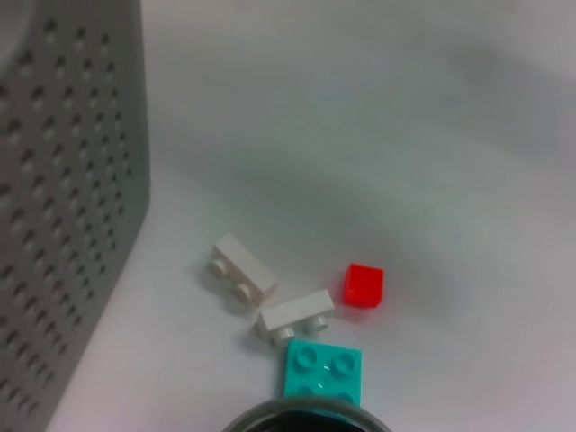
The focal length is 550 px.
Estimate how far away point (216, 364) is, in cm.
22.9
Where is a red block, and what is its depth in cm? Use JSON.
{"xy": [364, 281], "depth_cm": 24.6}
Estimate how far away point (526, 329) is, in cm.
25.8
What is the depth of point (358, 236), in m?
0.269
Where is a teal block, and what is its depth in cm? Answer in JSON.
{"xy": [320, 369], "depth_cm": 22.5}
